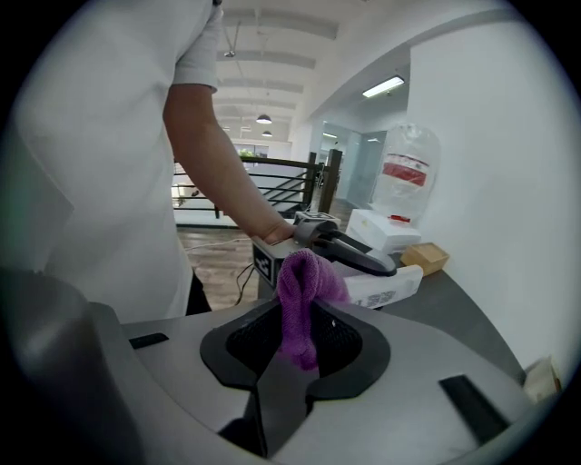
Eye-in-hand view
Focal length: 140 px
<question>camera to the spot at (329, 231) distance pls
(A) 10.7cm (B) 20.0cm</question>
<answer>(B) 20.0cm</answer>
<question>Tell me whether the spot at (348, 122) is closer to the camera than the spot at (326, 295).
(A) No (B) Yes</question>
<answer>(A) No</answer>
<question>How far is the spot at (305, 319) from me, looking through this camera?
(A) 13.3cm (B) 9.5cm</question>
<answer>(B) 9.5cm</answer>
<question>From the camera, how far is the spot at (270, 309)?
(A) 11.9cm (B) 8.4cm</question>
<answer>(B) 8.4cm</answer>
<question>distance from the spot at (305, 319) to the spot at (348, 122)?
(A) 130.9cm (B) 298.5cm (C) 450.6cm (D) 197.7cm</question>
<answer>(C) 450.6cm</answer>
<question>From this vantage point, how far off is the spot at (379, 154)?
(A) 36.2cm (B) 275.1cm (C) 140.0cm (D) 71.2cm</question>
<answer>(B) 275.1cm</answer>
